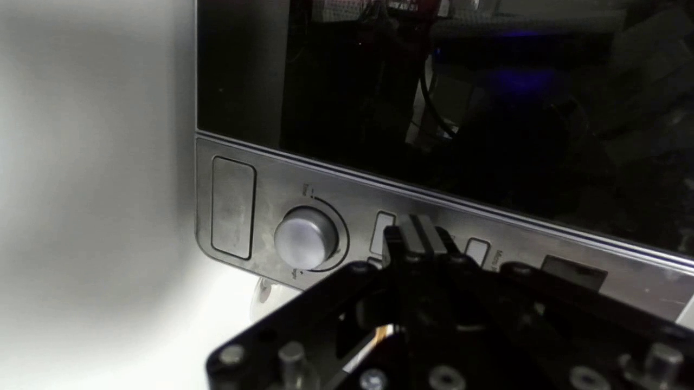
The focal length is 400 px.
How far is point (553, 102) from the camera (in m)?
0.153
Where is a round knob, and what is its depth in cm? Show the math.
Pixel: (305, 238)
Edges: (283, 260), (327, 216)
Size in pixels = sqrt((327 - 283)^2 + (260 - 216)^2) = 62 px
True size ≈ 3.4 cm
Depth = focal length * true size / size in pixels = 400 * 3.4 / 62 = 21.9 cm
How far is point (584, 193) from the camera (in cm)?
15.9
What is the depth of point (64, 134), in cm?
15.9
